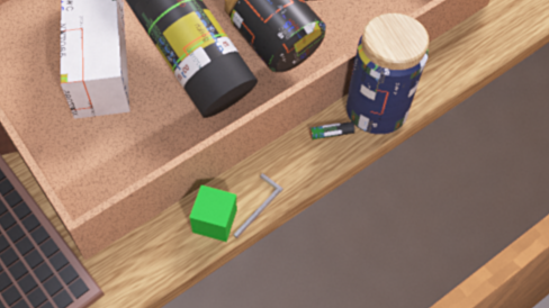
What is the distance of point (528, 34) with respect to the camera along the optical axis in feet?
2.950

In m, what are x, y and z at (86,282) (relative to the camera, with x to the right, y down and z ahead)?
(-0.192, 0.132, 0.701)

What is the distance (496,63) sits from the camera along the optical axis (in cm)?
87.4

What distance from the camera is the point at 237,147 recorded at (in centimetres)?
76.3

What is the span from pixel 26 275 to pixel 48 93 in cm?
24.1

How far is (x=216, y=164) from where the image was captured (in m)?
0.760

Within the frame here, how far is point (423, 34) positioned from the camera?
2.354 ft

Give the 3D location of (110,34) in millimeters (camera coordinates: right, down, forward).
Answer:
(-190, -139, 788)

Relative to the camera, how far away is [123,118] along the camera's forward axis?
32.12 inches

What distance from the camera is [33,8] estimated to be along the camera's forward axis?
2.959ft

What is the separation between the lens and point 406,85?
73.4 cm

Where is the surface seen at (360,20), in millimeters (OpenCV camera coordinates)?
(111, -172, 901)

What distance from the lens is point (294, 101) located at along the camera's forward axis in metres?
0.768
